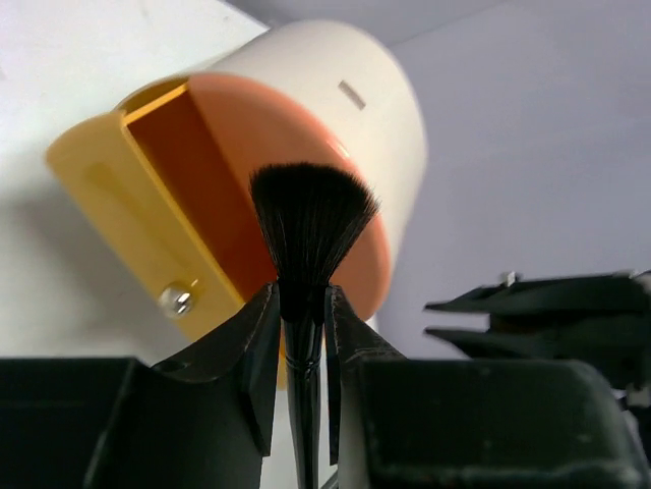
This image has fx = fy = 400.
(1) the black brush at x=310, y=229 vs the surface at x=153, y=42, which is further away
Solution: Comparing the black brush at x=310, y=229 with the surface at x=153, y=42, the object at greater depth is the surface at x=153, y=42.
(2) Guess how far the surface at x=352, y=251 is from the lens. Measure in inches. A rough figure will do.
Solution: The distance from the camera to the surface at x=352, y=251 is 10 inches.
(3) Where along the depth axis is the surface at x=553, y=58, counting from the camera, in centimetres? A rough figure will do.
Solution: Seen from the camera, the surface at x=553, y=58 lies at a depth of 65 centimetres.
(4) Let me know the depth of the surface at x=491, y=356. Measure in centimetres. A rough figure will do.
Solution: Relative to the camera, the surface at x=491, y=356 sits at a depth of 26 centimetres.
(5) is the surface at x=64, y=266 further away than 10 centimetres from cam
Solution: yes
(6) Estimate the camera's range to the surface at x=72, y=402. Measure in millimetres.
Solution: Measured from the camera, the surface at x=72, y=402 is 32 millimetres away.
